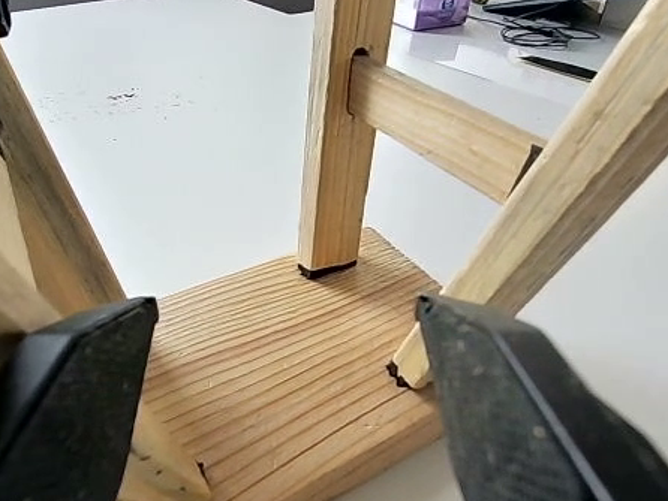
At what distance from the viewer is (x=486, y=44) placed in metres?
0.727

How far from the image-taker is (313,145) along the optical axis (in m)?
0.237

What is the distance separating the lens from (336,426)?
0.618 feet

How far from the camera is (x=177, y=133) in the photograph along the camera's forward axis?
45.5 centimetres

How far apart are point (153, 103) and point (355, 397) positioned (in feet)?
1.439

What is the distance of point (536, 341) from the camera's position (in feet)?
0.233

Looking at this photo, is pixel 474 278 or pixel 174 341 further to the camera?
pixel 174 341

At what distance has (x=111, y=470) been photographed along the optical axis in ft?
0.243

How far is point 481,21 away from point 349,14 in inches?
28.48

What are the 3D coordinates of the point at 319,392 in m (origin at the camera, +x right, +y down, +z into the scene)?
(-0.006, 0.063, 0.198)

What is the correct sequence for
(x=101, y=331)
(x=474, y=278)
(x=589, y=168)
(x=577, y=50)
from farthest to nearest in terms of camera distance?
(x=577, y=50) → (x=474, y=278) → (x=589, y=168) → (x=101, y=331)

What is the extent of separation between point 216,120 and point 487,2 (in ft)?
2.258

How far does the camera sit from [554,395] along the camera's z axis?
6.2 cm

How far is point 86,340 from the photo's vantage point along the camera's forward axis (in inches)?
2.67

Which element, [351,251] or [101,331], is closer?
[101,331]

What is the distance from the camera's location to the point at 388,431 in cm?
19.0

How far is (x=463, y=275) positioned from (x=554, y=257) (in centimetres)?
3.0

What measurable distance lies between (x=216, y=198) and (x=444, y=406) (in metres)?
0.311

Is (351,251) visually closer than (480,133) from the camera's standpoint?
No

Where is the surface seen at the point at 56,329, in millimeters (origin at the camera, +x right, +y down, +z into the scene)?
(-44, 13, 69)

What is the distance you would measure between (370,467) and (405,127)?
142 mm

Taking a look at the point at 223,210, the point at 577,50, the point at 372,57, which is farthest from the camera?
the point at 577,50

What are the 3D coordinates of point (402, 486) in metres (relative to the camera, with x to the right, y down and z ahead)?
(0.030, 0.104, 0.195)
